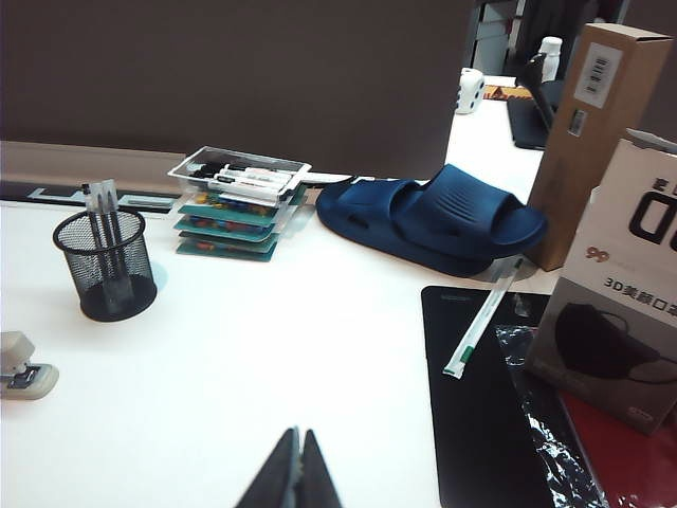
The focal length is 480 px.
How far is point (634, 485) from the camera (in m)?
0.40
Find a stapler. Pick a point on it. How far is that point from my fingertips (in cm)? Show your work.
Where the fingertips would meet: at (299, 439), depth: about 9.6 cm
Stapler: at (24, 380), depth: about 45.8 cm
Ahead = object depth - fingertip depth = 45.8 - 9.6 = 36.2 cm
Right of the fingertips: about -29.5 cm
Down from the fingertips: about 8.4 cm
Total distance = sqrt(ahead^2 + right^2 + down^2) = sqrt(36.2^2 + (-29.5)^2 + 8.4^2) = 47.4 cm
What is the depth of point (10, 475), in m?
0.39
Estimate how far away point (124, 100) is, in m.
0.77
